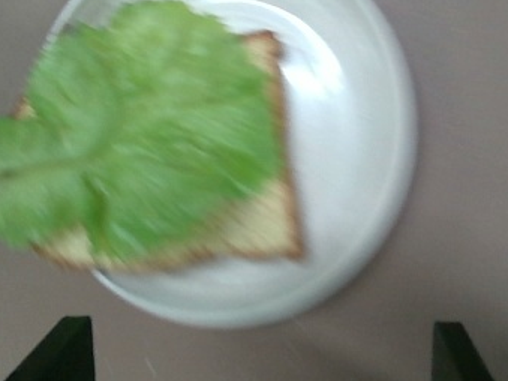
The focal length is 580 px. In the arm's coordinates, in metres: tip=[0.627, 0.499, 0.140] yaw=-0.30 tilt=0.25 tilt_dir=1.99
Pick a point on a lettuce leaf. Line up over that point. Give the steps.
Lettuce leaf: at (147, 131)
Spot straight below the gripper: (325, 259)
Offset right in the picture ~ -0.078 m
Offset up in the picture ~ 0.064 m
Picture right, in the arm's axes = (cos(yaw), sin(yaw)) = (cos(-0.30), sin(-0.30)) = (0.955, -0.296)
Picture up, in the arm's axes = (-sin(yaw), cos(yaw)) = (0.296, 0.955)
Move = offset right * picture right + offset up * picture up = -0.078 * (0.955, -0.296) + 0.064 * (0.296, 0.955) = (-0.056, 0.084) m
Goal = tip + move = (0.627, 0.499) + (-0.056, 0.084) = (0.571, 0.583) m
Length of the move = sqrt((-0.056)**2 + 0.084**2) = 0.101 m
Lined up before the move (within 0.02 m)? 0.101 >= 0.02, so no
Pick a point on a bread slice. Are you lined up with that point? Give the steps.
Bread slice: at (258, 228)
Spot straight below the gripper: (325, 259)
Offset right in the picture ~ -0.032 m
Offset up in the picture ~ 0.016 m
Picture right, in the arm's axes = (cos(yaw), sin(yaw)) = (cos(-0.30), sin(-0.30)) = (0.955, -0.296)
Picture up, in the arm's axes = (-sin(yaw), cos(yaw)) = (0.296, 0.955)
Move = offset right * picture right + offset up * picture up = -0.032 * (0.955, -0.296) + 0.016 * (0.296, 0.955) = (-0.026, 0.025) m
Goal = tip + move = (0.627, 0.499) + (-0.026, 0.025) = (0.601, 0.524) m
Length of the move = sqrt((-0.026)**2 + 0.025**2) = 0.036 m
Lined up (within 0.02 m)? 0.036 >= 0.02, so no
